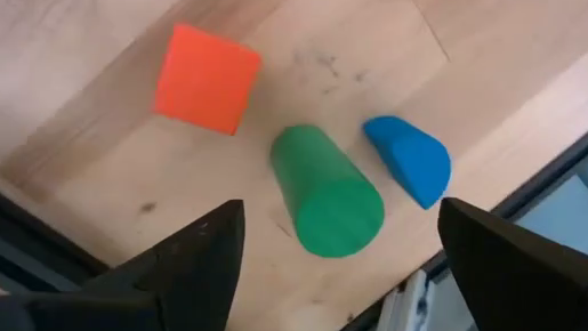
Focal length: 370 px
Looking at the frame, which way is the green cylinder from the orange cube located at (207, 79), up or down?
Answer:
Down
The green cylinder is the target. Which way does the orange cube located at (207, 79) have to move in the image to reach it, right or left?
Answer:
Right
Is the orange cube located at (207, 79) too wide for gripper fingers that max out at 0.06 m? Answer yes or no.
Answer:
No
